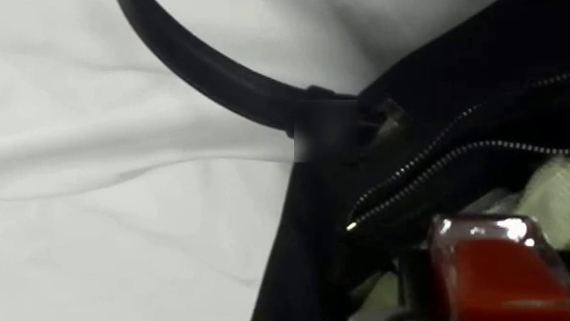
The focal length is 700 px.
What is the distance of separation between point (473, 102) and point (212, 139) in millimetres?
141

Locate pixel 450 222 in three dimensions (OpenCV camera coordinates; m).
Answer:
(0.040, 0.015, 0.167)

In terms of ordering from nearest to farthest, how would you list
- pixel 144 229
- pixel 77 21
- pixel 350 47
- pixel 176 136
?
1. pixel 350 47
2. pixel 77 21
3. pixel 176 136
4. pixel 144 229

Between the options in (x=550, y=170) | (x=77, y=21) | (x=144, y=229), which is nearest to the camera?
(x=550, y=170)

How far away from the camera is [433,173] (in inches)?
9.88

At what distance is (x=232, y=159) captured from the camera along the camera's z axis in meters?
0.34

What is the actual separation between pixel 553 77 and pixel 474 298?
11.7 centimetres

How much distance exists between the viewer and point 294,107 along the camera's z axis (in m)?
0.21

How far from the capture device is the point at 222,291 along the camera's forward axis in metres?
0.40

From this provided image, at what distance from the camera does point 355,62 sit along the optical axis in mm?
293

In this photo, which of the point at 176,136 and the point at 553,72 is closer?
the point at 553,72

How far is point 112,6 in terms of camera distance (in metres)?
0.31

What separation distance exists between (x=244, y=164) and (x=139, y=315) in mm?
145

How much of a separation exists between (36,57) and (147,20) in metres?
0.14

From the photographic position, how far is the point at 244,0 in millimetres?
290

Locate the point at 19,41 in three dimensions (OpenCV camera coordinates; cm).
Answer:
(-11.7, -5.3, 32.9)

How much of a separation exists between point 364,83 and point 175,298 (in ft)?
0.62

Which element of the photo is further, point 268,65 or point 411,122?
point 268,65

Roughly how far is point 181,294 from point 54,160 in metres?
0.10

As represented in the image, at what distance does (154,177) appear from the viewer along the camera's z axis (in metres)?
0.36

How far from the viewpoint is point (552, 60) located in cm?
22.0

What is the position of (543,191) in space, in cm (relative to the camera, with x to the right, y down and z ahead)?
(9.5, 1.1, 24.8)

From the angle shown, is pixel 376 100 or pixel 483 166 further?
pixel 483 166
